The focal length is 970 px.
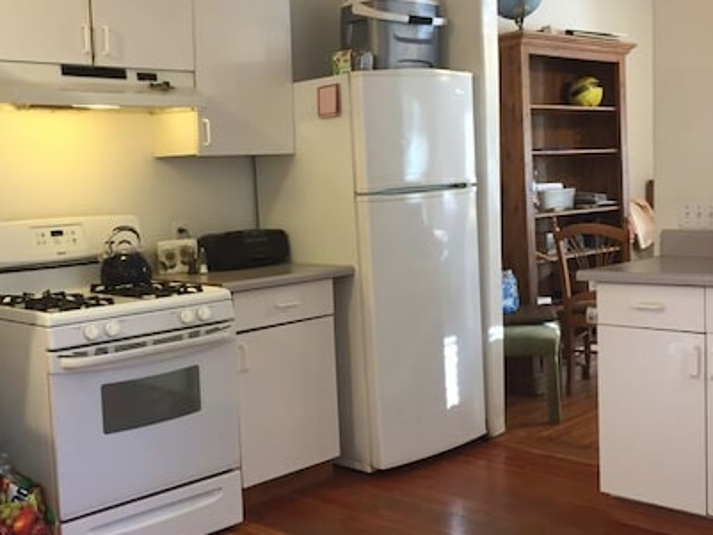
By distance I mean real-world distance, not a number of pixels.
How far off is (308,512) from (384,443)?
500 millimetres

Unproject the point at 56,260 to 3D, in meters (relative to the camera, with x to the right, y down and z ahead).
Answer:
(-1.11, -0.03, 3.51)

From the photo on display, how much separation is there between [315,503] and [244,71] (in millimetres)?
1741

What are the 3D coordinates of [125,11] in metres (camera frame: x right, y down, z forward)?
(-0.83, -0.92, 3.46)

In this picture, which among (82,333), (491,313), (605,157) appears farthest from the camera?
(605,157)

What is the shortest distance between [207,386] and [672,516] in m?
1.65

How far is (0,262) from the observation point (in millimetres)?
3342

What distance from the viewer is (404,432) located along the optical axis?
4072 mm

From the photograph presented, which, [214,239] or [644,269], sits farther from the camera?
[214,239]

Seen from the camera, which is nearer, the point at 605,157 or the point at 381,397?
the point at 381,397

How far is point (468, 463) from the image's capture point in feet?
13.8

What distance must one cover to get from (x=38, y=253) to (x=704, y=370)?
2300 millimetres

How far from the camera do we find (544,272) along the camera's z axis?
6053 millimetres

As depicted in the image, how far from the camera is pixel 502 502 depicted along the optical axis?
371 cm

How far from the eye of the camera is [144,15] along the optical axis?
3.52 meters

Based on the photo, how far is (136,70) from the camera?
3.52 m

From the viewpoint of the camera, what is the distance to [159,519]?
3243 millimetres

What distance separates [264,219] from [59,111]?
1.09 m

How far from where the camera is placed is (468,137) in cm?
425

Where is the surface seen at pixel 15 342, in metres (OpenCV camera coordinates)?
(-1.09, 0.24, 3.04)

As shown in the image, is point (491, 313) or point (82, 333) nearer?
point (82, 333)

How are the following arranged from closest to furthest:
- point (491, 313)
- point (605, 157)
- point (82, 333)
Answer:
1. point (82, 333)
2. point (491, 313)
3. point (605, 157)

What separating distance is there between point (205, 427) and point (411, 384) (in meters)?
1.04
